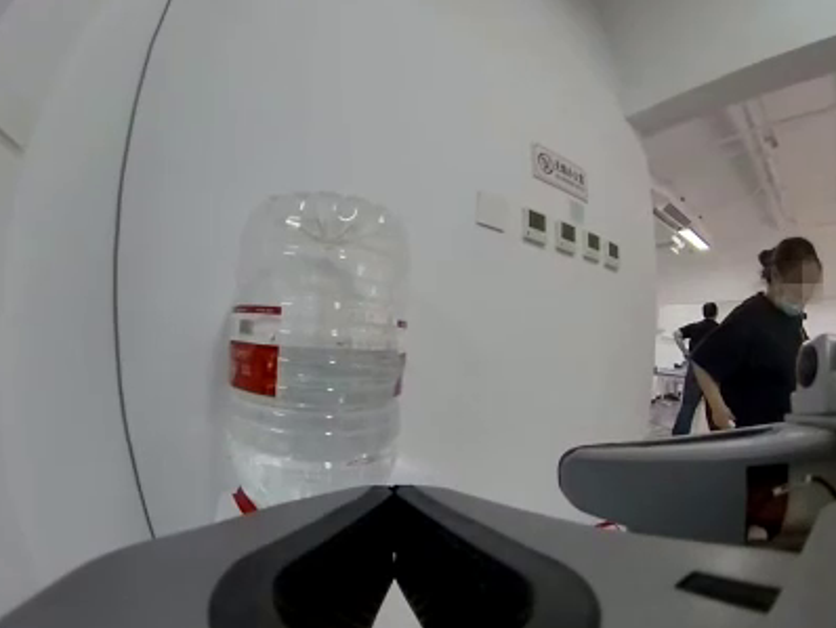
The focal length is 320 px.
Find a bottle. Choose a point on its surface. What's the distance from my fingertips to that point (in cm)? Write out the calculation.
Where the fingertips would meet: at (414, 469), depth ~ 11.0 cm
Bottle: at (318, 343), depth ~ 35.4 cm
Ahead = object depth - fingertip depth = 35.4 - 11.0 = 24.4 cm
Right of the fingertips ~ -9.3 cm
Down from the fingertips ~ -3.1 cm
Total distance = sqrt(ahead**2 + right**2 + down**2) = sqrt(24.4**2 + (-9.3)**2 + (-3.1)**2) = 26.3 cm
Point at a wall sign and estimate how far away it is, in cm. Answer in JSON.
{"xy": [563, 169], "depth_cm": 89.7}
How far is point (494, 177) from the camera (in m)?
0.774
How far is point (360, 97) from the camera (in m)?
0.620
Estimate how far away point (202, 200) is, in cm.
49.7
